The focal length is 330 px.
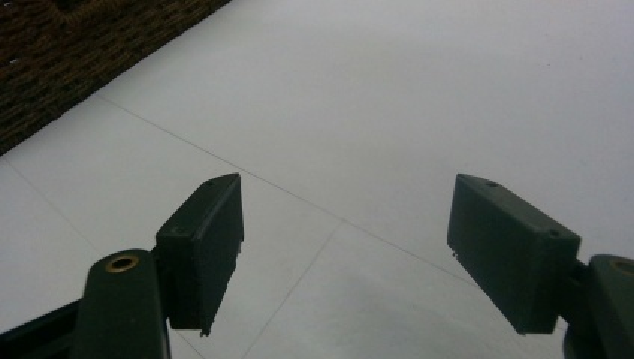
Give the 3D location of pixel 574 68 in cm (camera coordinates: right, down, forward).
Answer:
(17.3, -7.4, 21.6)

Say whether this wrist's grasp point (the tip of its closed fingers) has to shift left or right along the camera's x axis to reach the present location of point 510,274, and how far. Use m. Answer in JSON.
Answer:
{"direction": "right", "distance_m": 0.036}

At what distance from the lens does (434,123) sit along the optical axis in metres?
0.209

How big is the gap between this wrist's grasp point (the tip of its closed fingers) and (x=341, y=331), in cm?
6.8

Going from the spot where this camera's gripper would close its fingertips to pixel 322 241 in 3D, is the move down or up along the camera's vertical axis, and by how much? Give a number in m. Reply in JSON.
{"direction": "down", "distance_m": 0.027}

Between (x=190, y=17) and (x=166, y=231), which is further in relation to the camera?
(x=190, y=17)

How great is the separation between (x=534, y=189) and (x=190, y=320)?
173 mm

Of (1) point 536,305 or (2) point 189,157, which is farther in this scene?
(2) point 189,157

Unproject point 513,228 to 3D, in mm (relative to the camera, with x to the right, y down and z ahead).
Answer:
(44, 11, 73)

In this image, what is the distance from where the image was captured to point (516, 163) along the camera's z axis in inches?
7.05

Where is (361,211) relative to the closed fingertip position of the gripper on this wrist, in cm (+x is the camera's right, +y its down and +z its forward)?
(1.6, 1.2, 6.7)

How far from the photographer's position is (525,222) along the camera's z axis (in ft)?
0.230

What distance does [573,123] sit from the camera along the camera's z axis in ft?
0.619

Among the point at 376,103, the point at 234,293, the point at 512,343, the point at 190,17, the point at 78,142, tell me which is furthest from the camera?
the point at 190,17

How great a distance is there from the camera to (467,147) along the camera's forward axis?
7.57 inches

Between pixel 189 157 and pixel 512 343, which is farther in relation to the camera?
pixel 189 157

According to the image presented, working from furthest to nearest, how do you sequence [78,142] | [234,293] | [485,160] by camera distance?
[78,142] > [485,160] > [234,293]

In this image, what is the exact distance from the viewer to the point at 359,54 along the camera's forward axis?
0.274 meters

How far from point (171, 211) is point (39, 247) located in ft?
0.292

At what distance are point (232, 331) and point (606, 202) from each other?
0.189 m

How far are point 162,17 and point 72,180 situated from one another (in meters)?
0.200

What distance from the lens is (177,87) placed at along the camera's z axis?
0.971 ft

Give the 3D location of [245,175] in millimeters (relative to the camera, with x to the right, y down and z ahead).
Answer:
(-46, -2, 212)

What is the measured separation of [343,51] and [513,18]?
14.1cm

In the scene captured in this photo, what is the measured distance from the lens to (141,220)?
206 mm

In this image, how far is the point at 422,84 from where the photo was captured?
235 millimetres

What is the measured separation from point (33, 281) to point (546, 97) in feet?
1.093
